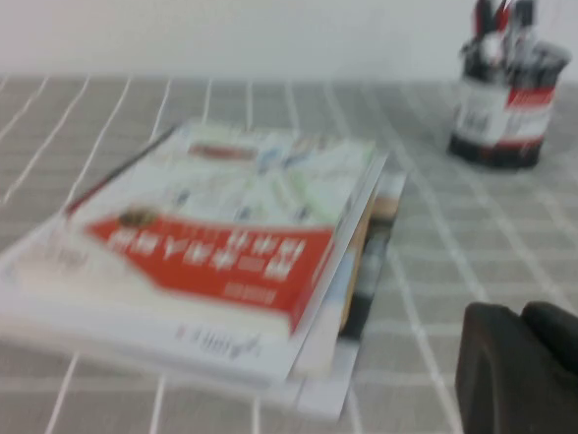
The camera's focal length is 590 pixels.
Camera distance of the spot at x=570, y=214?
0.48 m or so.

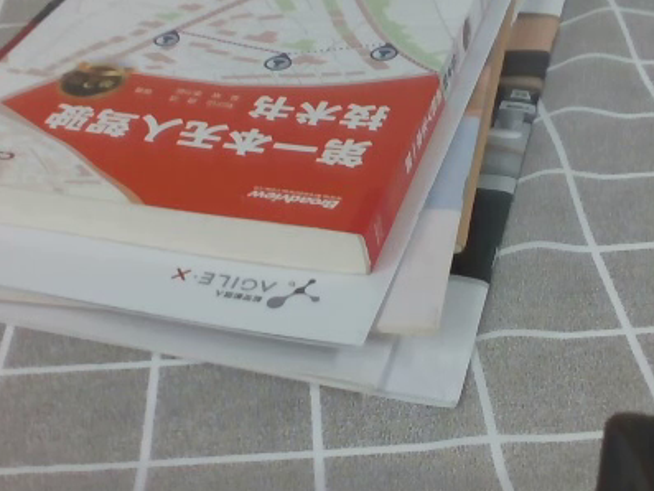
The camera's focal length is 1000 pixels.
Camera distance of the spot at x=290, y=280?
0.31 m or so.

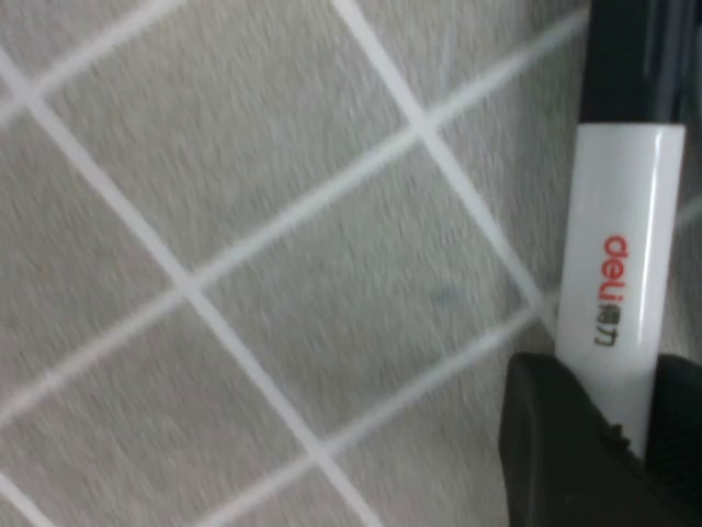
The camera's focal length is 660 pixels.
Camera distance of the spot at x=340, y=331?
0.12 m or so.

